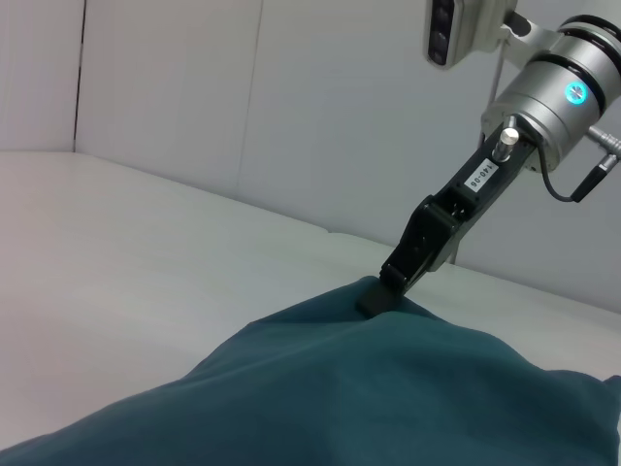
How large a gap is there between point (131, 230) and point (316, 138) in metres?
0.324

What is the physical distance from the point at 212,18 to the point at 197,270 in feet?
1.757

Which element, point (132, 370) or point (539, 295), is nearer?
point (132, 370)

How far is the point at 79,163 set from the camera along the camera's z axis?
3.398ft

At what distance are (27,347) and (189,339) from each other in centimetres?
10.5

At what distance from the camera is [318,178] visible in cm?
88.6

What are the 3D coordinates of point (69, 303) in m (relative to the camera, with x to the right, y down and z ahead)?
(-0.179, 0.051, 0.454)

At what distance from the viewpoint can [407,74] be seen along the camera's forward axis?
2.618 feet

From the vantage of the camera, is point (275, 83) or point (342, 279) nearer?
point (342, 279)

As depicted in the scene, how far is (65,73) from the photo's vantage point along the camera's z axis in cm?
108.5

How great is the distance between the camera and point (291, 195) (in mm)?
917

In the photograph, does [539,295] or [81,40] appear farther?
[81,40]

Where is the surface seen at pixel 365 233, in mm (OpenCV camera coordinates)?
(89, -4, 853)

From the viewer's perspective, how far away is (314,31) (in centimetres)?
86.5

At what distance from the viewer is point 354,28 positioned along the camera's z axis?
833 mm

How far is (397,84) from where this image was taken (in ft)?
2.644

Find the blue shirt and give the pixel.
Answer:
[388,389]

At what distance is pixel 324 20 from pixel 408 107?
0.183m
